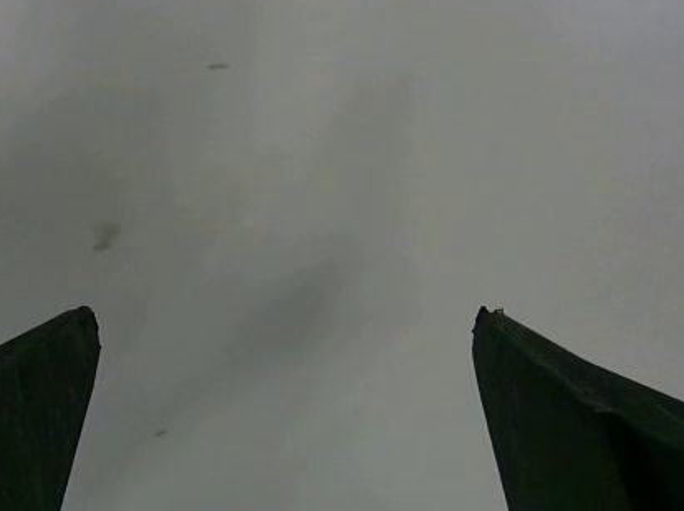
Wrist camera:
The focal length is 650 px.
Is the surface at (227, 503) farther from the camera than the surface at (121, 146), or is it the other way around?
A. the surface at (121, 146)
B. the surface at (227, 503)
B
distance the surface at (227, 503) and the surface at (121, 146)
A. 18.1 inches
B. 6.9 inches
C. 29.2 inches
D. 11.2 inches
B
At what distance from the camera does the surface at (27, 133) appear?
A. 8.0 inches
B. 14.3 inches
A
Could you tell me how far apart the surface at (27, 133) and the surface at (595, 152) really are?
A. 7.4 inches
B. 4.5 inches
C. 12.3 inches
A
